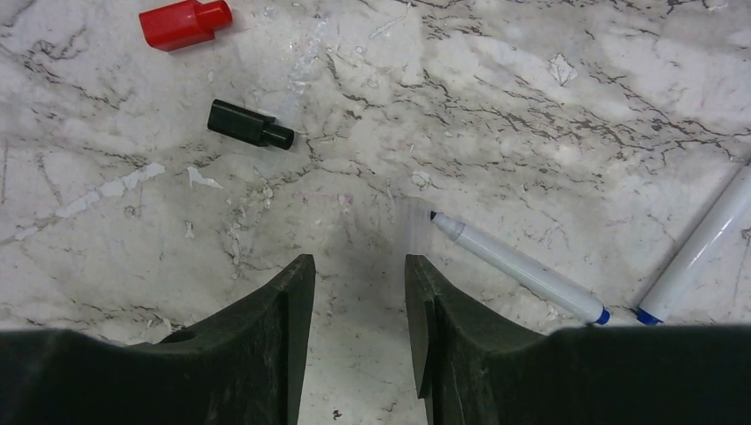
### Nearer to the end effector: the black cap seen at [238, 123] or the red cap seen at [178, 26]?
the black cap

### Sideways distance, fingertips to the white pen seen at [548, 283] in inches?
3.1 inches right

